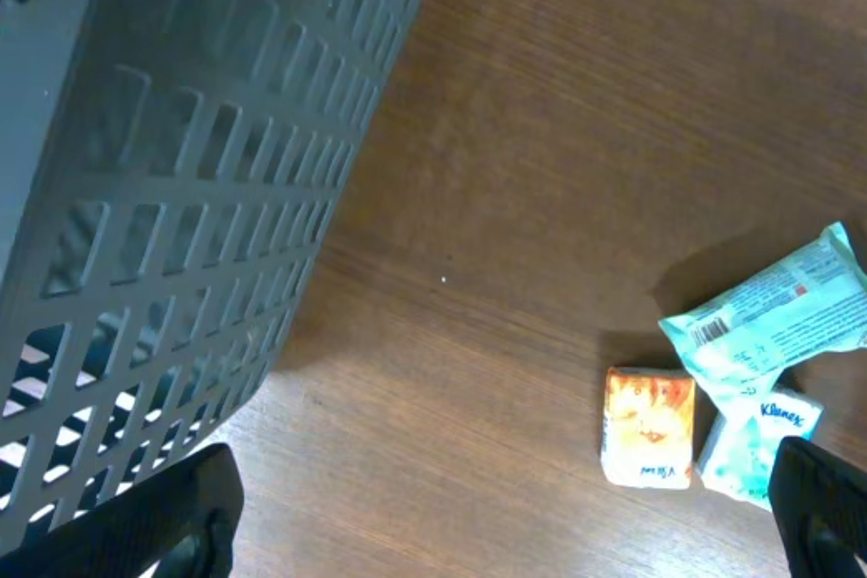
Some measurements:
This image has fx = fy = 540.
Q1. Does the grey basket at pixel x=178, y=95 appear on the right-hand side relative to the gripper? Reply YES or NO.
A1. NO.

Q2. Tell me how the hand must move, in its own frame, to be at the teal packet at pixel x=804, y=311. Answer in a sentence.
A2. Using the gripper's own axes, the move from the fingertips to the teal packet at pixel x=804, y=311 is 175 mm to the right, 85 mm down and 209 mm forward.

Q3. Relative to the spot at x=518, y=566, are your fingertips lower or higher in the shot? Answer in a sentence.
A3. In the shot, the fingertips appear higher than the spot at x=518, y=566.

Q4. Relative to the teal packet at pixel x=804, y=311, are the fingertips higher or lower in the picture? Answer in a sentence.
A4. In the picture, the fingertips appear lower than the teal packet at pixel x=804, y=311.

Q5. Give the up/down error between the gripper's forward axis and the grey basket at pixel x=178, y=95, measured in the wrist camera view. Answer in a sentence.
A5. Seen from the wrist camera, the grey basket at pixel x=178, y=95 sits off the gripper axis vertically, at 52 mm up.

